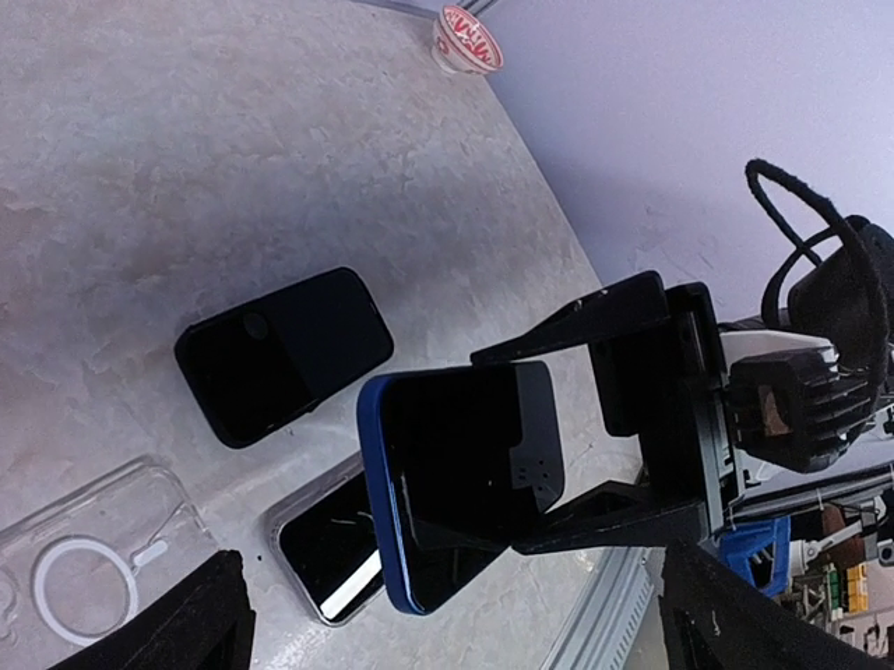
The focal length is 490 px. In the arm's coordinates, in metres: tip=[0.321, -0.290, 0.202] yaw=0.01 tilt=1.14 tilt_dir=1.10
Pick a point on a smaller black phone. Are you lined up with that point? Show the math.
Smaller black phone: pixel (321, 529)
Going straight down, the gripper lands at: (193, 561)
Gap right in the image ≈ 0.074 m
Gap up in the image ≈ 0.027 m
Image right, in the arm's axes = (cos(yaw), sin(yaw)) = (cos(0.01), sin(0.01)) = (1.000, 0.010)
Image up, in the arm's axes = (-sin(yaw), cos(yaw)) = (-0.010, 1.000)
Move = gap right * image right + gap up * image up = 0.074 * (1.000, 0.010) + 0.027 * (-0.010, 1.000) = (0.074, 0.028) m
New position = tip + move = (0.321, -0.290) + (0.074, 0.028) = (0.395, -0.262) m
Length of the move = sqrt(0.074^2 + 0.028^2) = 0.079 m
Lined up (within 0.02 m)? 0.079 >= 0.02, so no
